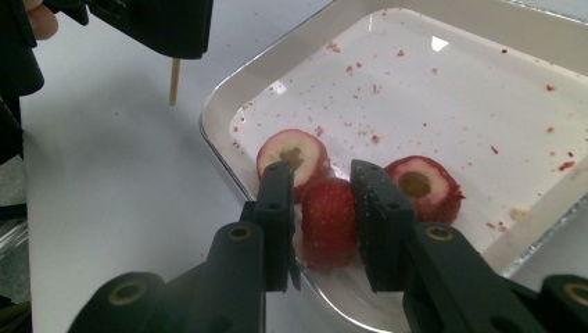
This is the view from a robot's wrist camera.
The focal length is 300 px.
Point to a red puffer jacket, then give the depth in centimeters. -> I don't see the red puffer jacket anywhere in the frame.
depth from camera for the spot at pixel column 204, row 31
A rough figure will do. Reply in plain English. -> Around 9 centimeters.
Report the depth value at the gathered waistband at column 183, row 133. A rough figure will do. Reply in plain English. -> I don't see the gathered waistband anywhere in the frame.
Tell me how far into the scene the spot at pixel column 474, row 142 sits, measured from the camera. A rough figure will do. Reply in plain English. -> Approximately 12 centimeters.
